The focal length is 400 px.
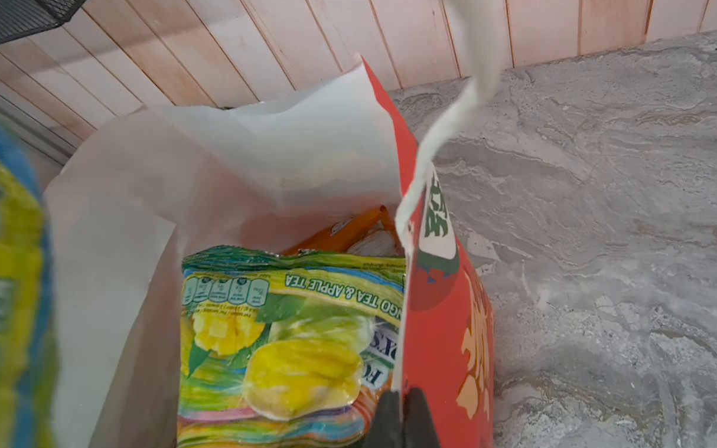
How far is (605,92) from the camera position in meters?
0.377

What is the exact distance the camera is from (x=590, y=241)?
0.324 metres

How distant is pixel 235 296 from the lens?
0.569ft

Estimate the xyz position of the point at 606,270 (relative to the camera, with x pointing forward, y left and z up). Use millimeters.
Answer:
(310, -205, -36)

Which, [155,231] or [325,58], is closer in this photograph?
[155,231]

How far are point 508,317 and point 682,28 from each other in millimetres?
340

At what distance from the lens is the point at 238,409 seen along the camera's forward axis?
0.158 meters

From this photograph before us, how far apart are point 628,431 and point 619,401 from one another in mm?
18

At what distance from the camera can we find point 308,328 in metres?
0.164

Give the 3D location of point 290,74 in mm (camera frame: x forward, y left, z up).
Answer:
(523, 88, 189)

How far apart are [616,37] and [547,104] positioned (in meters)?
0.101

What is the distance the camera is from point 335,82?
0.454 ft

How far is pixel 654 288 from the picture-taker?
290mm

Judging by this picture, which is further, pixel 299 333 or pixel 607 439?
pixel 607 439

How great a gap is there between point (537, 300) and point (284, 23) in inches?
15.42

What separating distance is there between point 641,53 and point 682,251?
0.710 feet

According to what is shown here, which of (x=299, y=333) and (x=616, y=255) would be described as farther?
(x=616, y=255)

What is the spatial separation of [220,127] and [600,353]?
0.297 metres

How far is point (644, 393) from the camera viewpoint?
26.7 centimetres

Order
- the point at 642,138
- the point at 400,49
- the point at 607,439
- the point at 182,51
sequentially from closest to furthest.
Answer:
the point at 607,439 → the point at 642,138 → the point at 400,49 → the point at 182,51

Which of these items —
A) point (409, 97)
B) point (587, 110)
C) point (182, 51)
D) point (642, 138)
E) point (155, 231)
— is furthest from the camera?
point (182, 51)

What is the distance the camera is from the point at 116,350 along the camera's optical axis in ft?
0.639

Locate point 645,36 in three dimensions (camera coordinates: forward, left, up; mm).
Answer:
(377, -308, 188)
